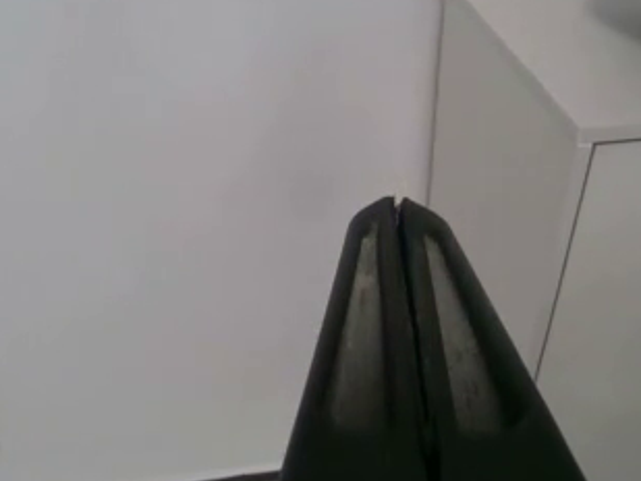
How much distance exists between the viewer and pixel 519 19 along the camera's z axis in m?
0.493

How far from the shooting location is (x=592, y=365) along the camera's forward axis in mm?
479

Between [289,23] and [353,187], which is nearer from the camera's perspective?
[289,23]

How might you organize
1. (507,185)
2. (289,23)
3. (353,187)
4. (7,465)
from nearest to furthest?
(507,185)
(289,23)
(353,187)
(7,465)

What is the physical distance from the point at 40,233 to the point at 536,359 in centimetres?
49.6

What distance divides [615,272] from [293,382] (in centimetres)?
51.8

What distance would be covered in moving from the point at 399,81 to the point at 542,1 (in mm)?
159

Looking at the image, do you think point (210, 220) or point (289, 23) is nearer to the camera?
point (289, 23)

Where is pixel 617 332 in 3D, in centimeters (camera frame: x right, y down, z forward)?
(20.3, 6.3, 45.9)

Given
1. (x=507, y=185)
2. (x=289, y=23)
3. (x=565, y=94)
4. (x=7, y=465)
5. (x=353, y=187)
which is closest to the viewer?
(x=565, y=94)

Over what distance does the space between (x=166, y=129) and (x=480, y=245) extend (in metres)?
0.307

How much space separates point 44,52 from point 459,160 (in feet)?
1.201

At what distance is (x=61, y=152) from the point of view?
2.109ft

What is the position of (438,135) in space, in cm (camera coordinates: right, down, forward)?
(11.5, -10.1, 65.8)

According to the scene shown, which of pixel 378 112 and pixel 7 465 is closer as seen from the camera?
pixel 378 112

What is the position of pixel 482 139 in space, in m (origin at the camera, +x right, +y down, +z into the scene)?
(0.127, -0.079, 0.533)

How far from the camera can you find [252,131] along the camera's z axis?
65.8 cm

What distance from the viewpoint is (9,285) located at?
0.730 m

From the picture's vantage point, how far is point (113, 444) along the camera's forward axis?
3.033 feet

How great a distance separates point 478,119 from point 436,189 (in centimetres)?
15.4

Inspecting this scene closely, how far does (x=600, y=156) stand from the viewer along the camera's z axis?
37.4cm

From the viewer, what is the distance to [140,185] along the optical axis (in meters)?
0.677

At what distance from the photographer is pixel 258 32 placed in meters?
0.598
